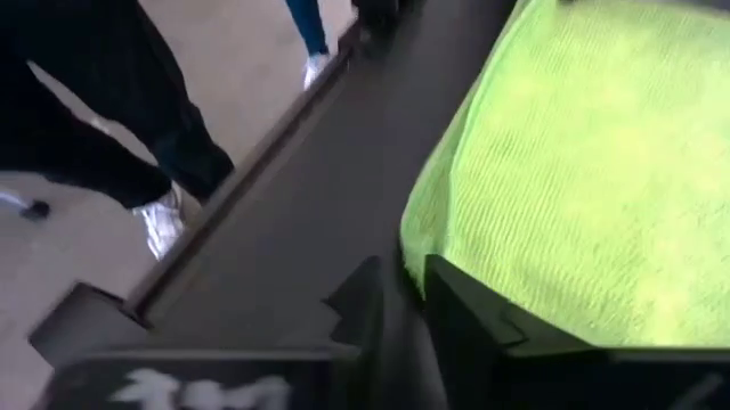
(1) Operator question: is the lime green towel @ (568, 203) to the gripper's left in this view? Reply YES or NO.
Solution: NO
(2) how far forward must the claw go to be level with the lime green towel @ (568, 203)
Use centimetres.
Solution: Approx. 5.1 centimetres.
